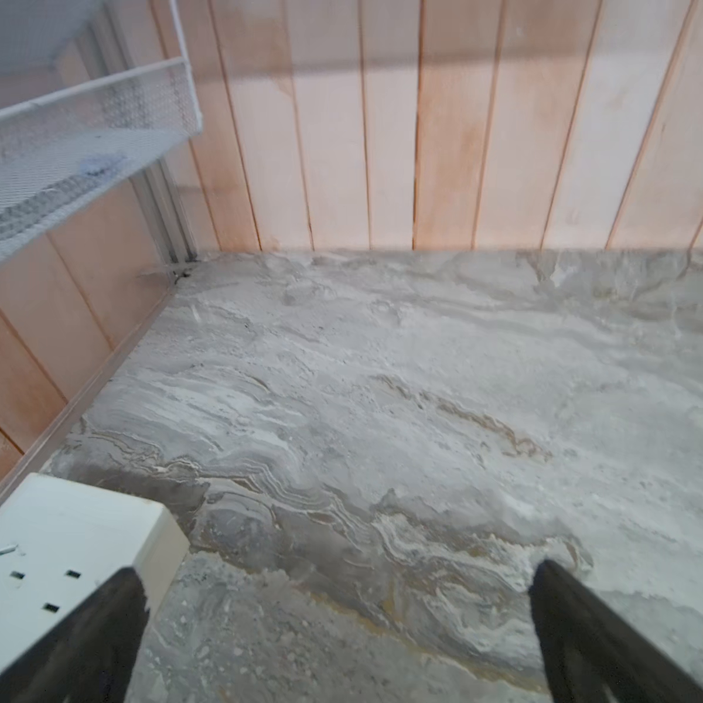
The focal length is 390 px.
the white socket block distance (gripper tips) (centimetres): 16
